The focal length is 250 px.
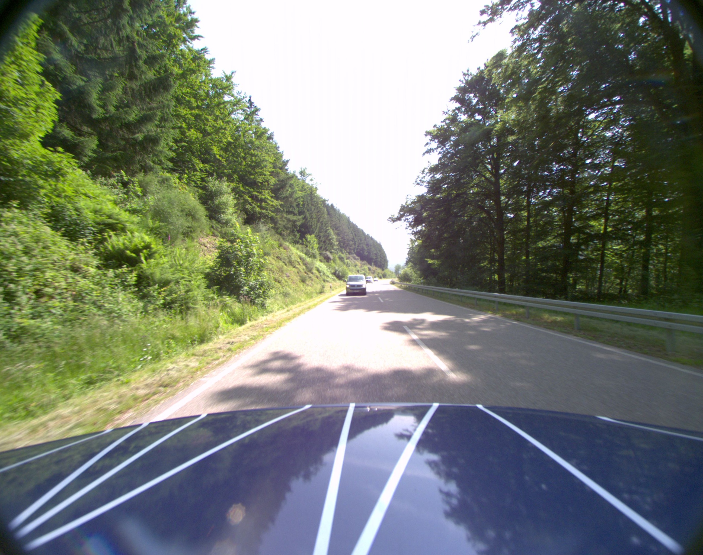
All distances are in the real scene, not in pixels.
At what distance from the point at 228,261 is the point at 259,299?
2250 millimetres

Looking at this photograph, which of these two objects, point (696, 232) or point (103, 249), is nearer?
point (103, 249)

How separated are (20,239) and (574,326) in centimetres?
1431

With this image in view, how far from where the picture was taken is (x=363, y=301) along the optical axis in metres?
17.6

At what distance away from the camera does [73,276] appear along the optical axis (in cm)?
640

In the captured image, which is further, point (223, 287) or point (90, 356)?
point (223, 287)

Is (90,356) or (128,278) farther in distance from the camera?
(128,278)

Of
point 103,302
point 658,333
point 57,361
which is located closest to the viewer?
point 57,361

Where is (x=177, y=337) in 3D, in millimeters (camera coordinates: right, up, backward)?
(-4725, -1534, -6644)

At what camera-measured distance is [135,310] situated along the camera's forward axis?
262 inches

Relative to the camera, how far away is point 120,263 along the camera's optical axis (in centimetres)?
758

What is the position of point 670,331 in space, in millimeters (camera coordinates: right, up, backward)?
(5966, -959, -4637)

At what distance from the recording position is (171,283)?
7881mm

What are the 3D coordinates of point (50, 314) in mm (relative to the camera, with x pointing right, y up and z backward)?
(-6228, -698, -5080)

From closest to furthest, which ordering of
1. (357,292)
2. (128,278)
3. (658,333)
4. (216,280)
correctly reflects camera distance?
1. (658,333)
2. (128,278)
3. (216,280)
4. (357,292)

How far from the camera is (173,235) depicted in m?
12.1

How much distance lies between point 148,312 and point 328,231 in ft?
222

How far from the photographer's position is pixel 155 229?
37.5ft

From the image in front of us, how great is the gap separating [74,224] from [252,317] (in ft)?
20.2

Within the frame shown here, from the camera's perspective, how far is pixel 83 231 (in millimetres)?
7333

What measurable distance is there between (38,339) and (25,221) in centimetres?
382

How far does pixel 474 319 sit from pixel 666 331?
508 centimetres

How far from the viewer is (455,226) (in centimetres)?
3580
